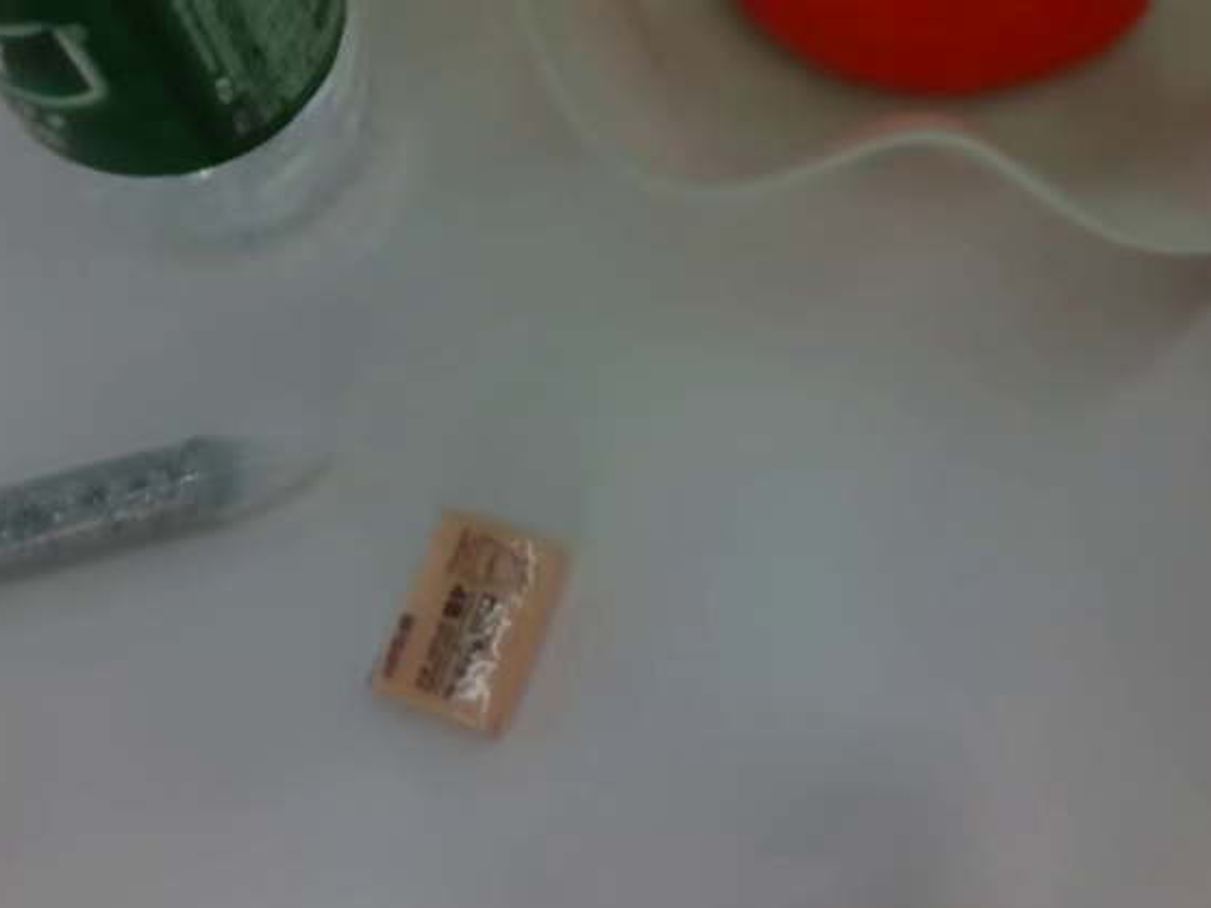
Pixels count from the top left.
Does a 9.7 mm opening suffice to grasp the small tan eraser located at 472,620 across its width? nope
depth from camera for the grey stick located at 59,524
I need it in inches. Estimated at 8.5 in.
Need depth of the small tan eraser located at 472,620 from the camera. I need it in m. About 0.207 m from the camera.
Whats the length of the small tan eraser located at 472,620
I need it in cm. Somewhere around 3.3 cm.
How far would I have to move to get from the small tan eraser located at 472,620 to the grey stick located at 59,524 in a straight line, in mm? That's roughly 70 mm.
